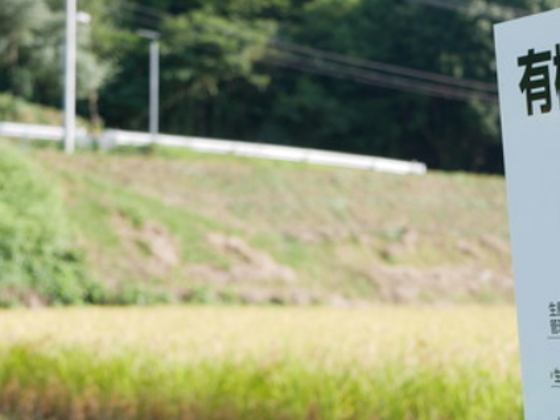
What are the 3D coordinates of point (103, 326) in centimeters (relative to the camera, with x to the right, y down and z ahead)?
(-136, 90, 796)

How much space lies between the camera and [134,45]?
1272 inches

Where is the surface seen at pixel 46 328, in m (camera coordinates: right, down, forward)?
(-1.76, 0.89, 7.78)

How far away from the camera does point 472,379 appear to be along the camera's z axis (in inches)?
194

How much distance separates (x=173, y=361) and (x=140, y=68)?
2774cm

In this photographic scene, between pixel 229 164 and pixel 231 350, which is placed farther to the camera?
pixel 229 164

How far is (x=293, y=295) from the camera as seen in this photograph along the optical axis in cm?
1740

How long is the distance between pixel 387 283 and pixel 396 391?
14131 millimetres

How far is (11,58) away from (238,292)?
1486 cm

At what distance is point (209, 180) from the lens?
2187 centimetres

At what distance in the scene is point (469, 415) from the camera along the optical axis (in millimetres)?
4665

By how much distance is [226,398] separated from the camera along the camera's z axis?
5.44m

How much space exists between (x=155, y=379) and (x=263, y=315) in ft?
13.9

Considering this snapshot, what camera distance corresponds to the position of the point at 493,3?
107 ft

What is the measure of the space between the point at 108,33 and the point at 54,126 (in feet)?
16.8

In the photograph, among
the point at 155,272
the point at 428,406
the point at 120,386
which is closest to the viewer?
the point at 428,406

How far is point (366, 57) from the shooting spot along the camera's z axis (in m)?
32.4

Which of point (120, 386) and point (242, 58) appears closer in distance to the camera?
point (120, 386)

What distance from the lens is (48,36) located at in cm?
2847

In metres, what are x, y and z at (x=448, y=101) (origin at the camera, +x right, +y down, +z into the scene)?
(5.32, -3.44, 33.01)

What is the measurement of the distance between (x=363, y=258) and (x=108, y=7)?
1560 cm

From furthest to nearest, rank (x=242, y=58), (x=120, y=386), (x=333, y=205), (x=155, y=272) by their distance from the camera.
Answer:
1. (x=242, y=58)
2. (x=333, y=205)
3. (x=155, y=272)
4. (x=120, y=386)

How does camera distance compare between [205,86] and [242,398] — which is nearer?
[242,398]
